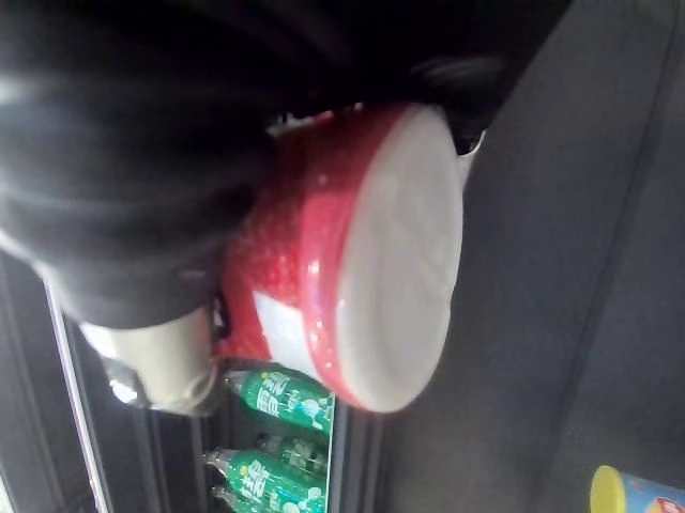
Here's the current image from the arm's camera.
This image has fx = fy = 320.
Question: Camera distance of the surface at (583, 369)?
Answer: I'd say 45.1 cm.

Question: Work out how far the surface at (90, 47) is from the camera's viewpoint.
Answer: It's roughly 3.7 cm from the lens.

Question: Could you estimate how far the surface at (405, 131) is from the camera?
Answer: I'd say 6.4 cm.

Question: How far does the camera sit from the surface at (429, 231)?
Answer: About 7.7 cm from the camera.

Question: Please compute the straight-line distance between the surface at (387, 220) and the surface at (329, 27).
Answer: I get 3.4 cm.

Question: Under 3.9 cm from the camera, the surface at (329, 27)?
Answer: no

